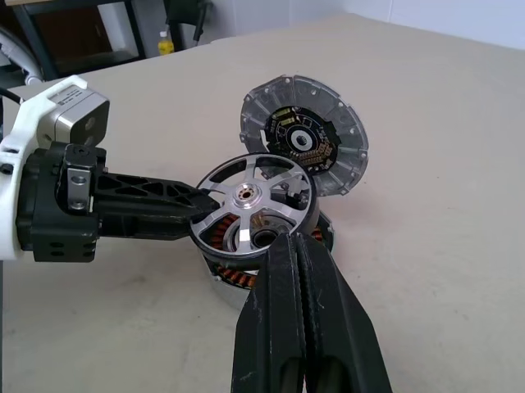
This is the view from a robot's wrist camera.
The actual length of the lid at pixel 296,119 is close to 9.0 cm.
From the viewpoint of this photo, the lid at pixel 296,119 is 21.2 cm away.
